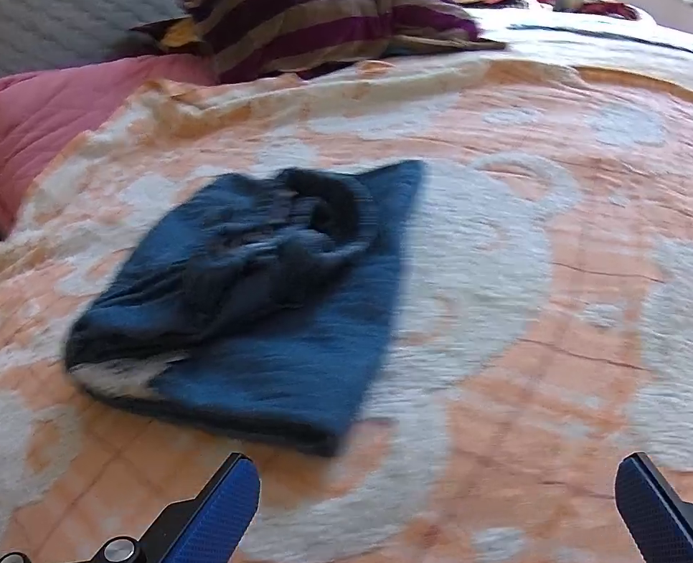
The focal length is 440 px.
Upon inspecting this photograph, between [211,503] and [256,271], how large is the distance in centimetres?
14.9

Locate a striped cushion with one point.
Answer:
(325,11)

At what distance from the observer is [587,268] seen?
0.793ft

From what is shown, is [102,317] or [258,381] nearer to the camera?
[258,381]

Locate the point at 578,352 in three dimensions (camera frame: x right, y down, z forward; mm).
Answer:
(112, 33, 192)

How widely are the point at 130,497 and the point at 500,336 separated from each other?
20.3 cm

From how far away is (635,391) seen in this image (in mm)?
164

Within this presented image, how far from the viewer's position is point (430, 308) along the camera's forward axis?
0.780 feet

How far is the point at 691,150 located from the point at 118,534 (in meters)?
0.55

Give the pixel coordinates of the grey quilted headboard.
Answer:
(5, 25)

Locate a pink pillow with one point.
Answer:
(68, 112)

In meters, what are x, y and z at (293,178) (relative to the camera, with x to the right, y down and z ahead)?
(-0.036, -0.068, 0.284)

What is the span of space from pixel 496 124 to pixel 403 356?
0.33m

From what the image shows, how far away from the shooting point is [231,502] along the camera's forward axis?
0.305 feet

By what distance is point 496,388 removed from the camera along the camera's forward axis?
186mm

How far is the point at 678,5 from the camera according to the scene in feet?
5.34

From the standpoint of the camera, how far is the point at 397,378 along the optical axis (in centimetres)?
20.1

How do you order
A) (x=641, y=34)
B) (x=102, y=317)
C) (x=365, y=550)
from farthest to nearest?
1. (x=641, y=34)
2. (x=102, y=317)
3. (x=365, y=550)

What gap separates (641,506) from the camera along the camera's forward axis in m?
0.07

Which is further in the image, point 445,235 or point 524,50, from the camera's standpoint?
point 524,50
